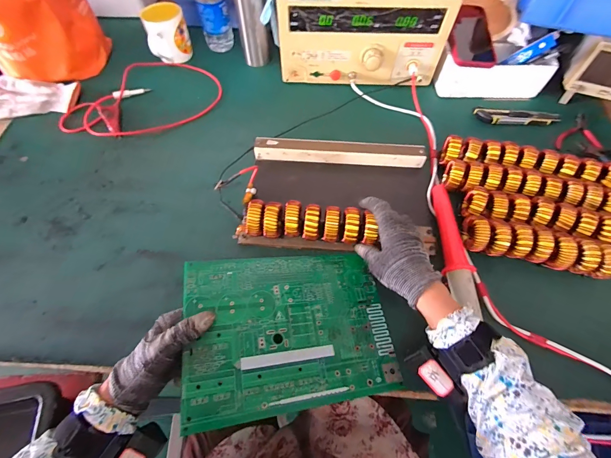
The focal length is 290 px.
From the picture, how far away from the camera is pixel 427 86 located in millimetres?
625

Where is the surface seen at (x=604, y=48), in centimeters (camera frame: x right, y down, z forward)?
(51.1, -30.8, 50.4)

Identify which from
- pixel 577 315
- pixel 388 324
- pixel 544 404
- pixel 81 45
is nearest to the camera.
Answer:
pixel 544 404

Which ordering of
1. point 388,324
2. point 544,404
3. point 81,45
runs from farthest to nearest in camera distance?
point 81,45 > point 388,324 > point 544,404

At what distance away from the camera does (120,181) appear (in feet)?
1.69

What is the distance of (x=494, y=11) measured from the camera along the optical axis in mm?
611

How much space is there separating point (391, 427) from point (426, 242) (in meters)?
0.28

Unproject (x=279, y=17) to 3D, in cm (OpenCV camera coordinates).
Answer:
(-4.7, -37.9, 53.0)

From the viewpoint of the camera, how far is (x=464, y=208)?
464mm

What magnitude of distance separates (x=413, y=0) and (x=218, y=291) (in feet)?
1.85

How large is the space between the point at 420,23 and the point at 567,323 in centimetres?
56.4

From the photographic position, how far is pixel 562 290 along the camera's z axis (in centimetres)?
48.1

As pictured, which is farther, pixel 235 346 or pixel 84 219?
pixel 84 219

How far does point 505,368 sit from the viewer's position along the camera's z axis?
0.985 ft

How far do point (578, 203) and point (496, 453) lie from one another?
38.1 centimetres

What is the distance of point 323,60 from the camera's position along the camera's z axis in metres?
0.59

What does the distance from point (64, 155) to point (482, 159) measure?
29.07 inches

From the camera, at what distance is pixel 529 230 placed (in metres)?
0.41

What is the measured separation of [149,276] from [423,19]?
629 mm

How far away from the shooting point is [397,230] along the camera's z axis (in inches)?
14.59

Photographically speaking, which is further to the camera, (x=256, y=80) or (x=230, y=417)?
(x=256, y=80)

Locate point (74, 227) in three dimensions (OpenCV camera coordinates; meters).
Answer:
(-0.367, -0.002, 0.468)

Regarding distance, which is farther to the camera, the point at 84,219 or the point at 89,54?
the point at 89,54
